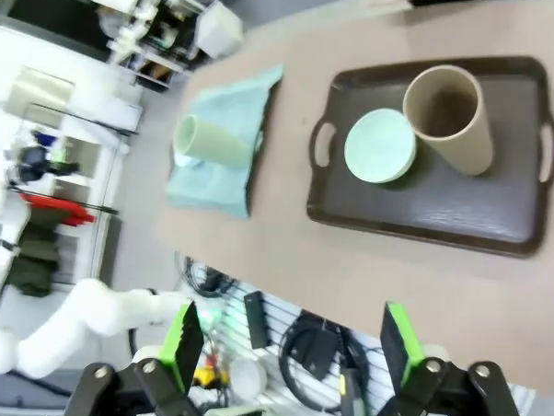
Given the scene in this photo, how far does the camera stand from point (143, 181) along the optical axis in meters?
3.371

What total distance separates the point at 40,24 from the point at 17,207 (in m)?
3.778

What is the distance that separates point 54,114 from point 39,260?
67.90 inches

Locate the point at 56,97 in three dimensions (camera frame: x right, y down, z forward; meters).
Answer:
(-2.643, -1.336, 3.246)

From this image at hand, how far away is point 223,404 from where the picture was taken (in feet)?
2.704

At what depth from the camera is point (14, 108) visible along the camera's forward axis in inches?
113.58

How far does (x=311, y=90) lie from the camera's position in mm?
664

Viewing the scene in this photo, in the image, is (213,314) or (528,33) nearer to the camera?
(528,33)

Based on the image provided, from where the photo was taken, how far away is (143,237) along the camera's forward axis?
3119 millimetres

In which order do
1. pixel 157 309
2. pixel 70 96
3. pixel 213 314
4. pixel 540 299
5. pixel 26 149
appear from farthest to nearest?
pixel 70 96 → pixel 213 314 → pixel 157 309 → pixel 26 149 → pixel 540 299

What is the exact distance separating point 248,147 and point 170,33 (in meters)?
2.663

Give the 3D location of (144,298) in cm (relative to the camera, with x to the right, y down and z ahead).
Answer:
(-36.6, 24.6, 84.6)

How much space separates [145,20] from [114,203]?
7.619 feet

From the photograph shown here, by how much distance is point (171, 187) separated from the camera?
94.1 cm

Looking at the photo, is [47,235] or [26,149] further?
[47,235]

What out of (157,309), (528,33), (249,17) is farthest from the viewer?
(249,17)

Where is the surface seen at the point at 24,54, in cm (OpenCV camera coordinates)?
(-298.0, -181.3, 282.3)

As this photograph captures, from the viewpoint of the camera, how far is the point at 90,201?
12.335 ft

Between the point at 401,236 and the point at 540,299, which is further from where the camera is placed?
the point at 401,236

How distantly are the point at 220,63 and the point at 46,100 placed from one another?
11.407 feet

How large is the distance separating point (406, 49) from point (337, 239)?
36.4cm

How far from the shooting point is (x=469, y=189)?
41.0cm

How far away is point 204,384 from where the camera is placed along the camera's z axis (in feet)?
2.716
